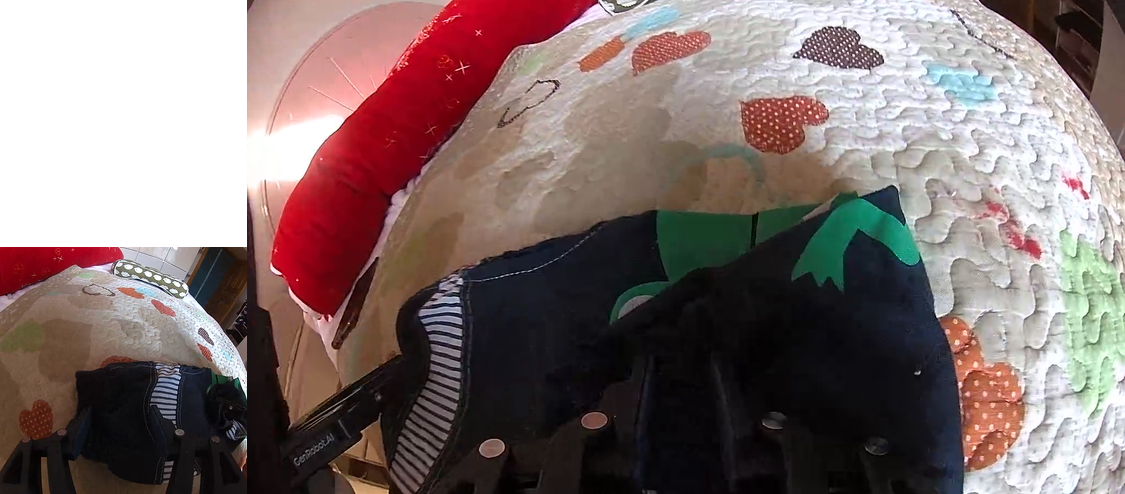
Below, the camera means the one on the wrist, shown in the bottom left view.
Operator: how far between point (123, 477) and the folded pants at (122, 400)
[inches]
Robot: Approximately 3.3 in
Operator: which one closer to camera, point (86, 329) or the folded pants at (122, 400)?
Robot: The folded pants at (122, 400)
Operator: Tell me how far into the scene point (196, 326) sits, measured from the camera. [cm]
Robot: Approximately 37.8 cm
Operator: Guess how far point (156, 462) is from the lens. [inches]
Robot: Approximately 4.0 in
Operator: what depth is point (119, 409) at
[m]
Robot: Approximately 0.129 m
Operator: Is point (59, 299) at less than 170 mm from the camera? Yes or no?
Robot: No
